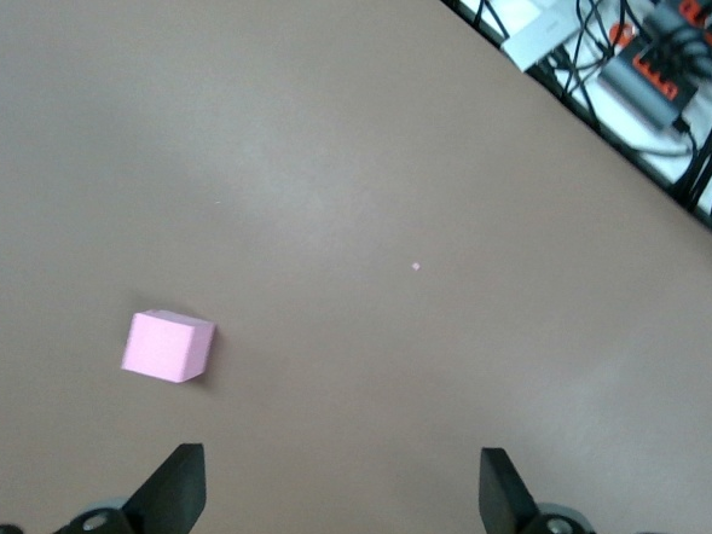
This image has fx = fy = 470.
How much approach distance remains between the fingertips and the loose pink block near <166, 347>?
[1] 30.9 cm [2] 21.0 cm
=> 1
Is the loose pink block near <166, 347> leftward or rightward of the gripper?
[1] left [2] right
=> 1
